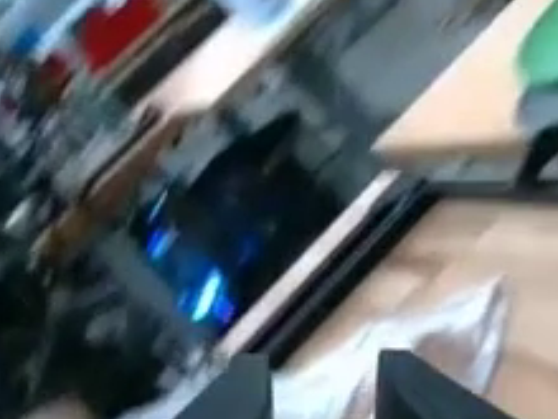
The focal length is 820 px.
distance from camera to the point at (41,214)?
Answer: That's 2.247m.
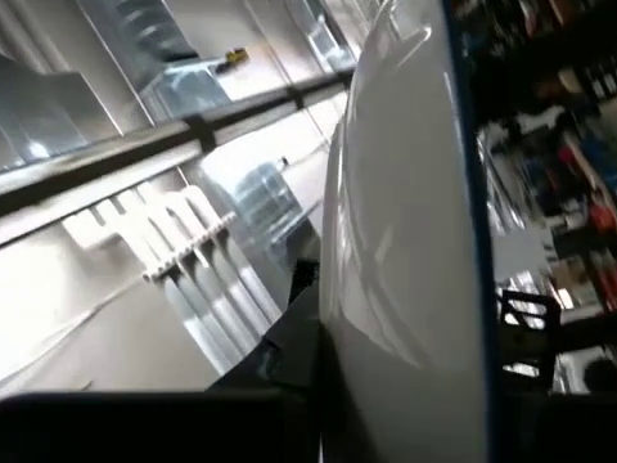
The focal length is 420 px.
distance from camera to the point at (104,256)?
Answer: That's 2.141m.
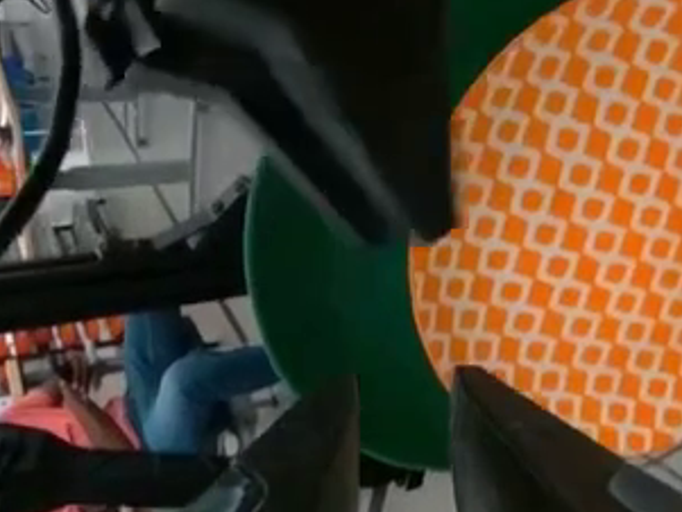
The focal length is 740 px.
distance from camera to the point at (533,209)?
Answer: That's 0.299m.
